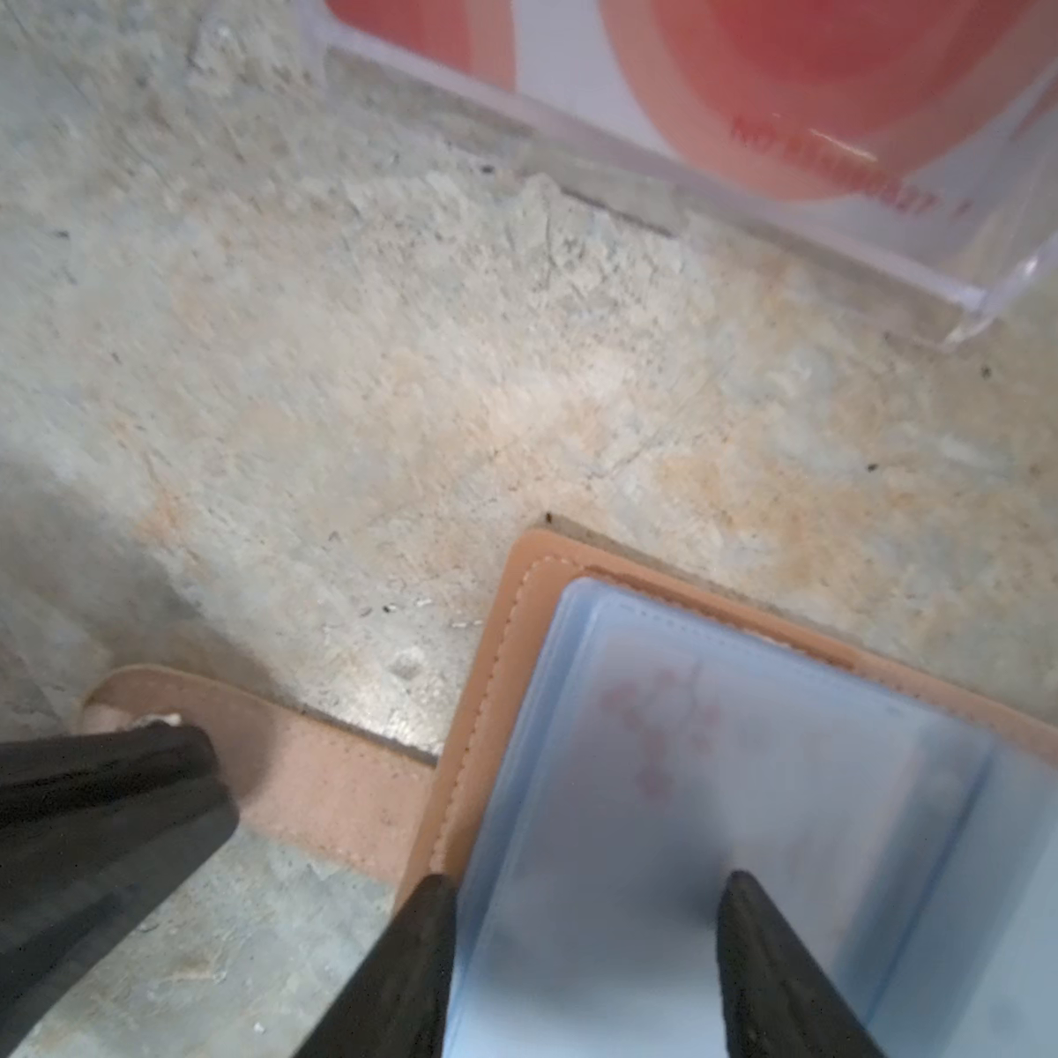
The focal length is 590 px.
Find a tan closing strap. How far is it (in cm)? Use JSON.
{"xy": [327, 769], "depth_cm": 10.3}
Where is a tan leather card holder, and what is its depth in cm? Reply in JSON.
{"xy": [482, 659], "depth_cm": 10.0}
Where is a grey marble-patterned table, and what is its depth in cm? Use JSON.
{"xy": [402, 412], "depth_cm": 9.7}
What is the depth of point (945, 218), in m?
0.08
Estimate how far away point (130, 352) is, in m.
0.10
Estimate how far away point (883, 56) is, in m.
0.06
